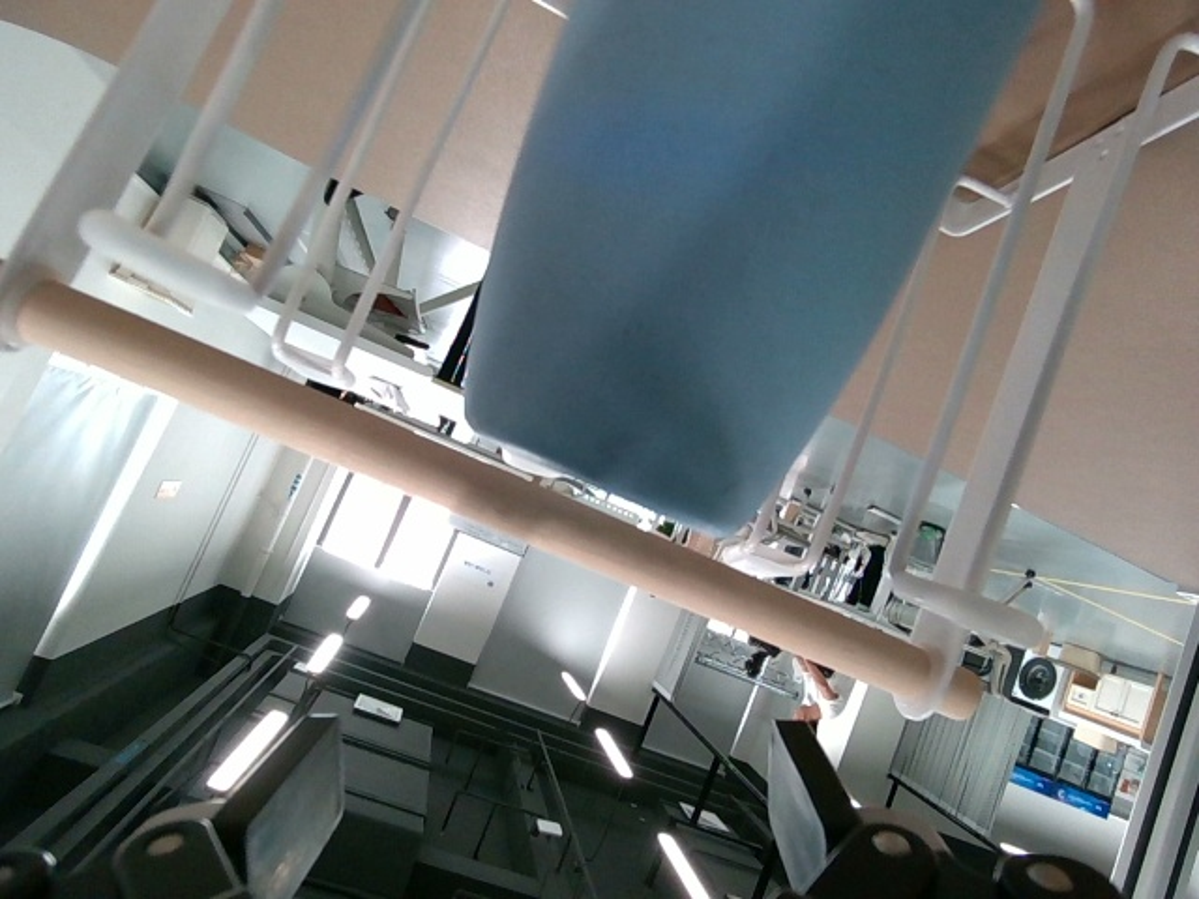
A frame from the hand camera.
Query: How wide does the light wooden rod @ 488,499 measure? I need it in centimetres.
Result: Roughly 1.2 cm.
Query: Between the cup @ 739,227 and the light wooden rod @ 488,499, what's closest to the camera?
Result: Pretty sure it's the cup.
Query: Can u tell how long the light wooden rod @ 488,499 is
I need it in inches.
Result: It comes to about 8.6 in.
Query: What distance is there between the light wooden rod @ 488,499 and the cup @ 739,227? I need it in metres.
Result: Around 0.083 m.
